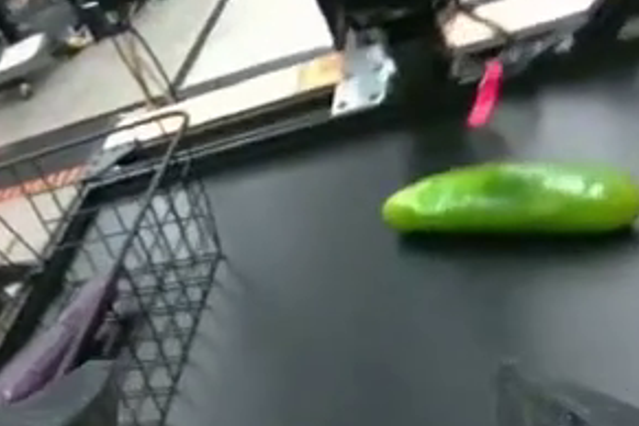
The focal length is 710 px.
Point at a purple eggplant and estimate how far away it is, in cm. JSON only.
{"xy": [31, 370], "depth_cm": 52.1}
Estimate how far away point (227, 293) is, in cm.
55.8
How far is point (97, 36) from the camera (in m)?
1.136
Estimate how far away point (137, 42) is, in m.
1.246
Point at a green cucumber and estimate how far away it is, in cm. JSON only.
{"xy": [490, 196], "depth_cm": 46.6}
